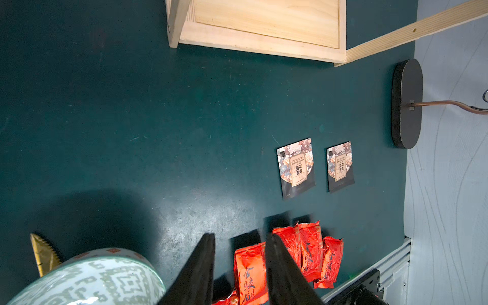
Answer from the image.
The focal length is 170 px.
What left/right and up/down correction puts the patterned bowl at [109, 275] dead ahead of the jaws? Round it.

Left by 5 inches, then down by 4 inches

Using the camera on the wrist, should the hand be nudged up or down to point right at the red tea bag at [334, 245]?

Down

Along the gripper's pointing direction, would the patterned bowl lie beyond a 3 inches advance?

No

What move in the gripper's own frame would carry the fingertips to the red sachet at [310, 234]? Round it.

Right by 5 inches, then down by 7 inches, then forward by 6 inches

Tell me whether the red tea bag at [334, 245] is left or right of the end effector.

Right

